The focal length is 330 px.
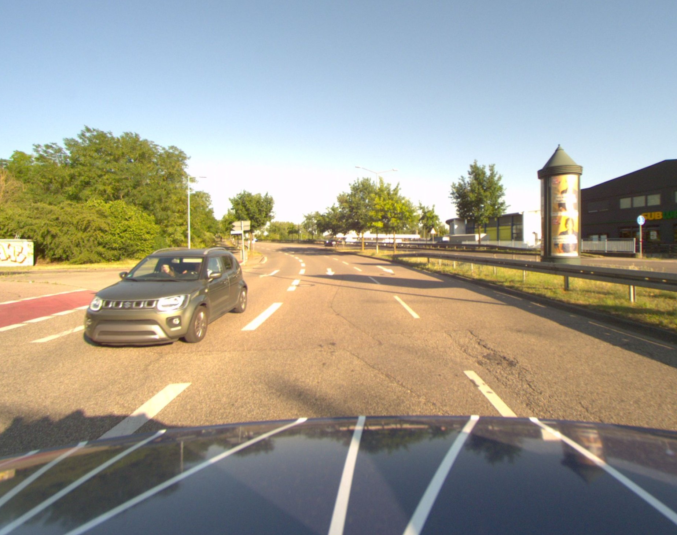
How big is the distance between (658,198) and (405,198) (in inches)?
898

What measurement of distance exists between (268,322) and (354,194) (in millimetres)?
36019

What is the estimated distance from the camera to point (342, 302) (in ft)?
32.9

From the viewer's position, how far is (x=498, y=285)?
10.5 metres

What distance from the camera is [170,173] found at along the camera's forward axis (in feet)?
142

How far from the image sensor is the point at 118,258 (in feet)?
103

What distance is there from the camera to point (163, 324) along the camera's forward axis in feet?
17.3

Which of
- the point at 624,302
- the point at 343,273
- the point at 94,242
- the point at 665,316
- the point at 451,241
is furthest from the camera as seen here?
the point at 451,241

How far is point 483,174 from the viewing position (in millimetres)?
34268

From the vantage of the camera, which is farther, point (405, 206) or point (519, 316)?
point (405, 206)

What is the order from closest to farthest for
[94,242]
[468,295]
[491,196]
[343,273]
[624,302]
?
[624,302] → [468,295] → [343,273] → [94,242] → [491,196]

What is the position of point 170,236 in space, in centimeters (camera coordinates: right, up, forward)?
(-2019, 385, 4199)

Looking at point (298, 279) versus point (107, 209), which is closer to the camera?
point (298, 279)

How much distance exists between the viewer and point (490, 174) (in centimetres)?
3409

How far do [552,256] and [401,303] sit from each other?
8.58 meters

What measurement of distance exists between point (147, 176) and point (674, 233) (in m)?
51.4

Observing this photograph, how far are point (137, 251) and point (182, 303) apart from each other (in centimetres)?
3213

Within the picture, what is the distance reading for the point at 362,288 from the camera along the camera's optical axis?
498 inches

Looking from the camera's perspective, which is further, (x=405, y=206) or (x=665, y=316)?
(x=405, y=206)

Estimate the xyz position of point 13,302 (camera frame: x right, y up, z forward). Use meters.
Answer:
(-10.04, -1.05, 11.24)

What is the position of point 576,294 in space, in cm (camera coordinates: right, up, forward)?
(619, -70, 827)

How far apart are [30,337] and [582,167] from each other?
18.0 metres

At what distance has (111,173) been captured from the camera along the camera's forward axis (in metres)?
37.6
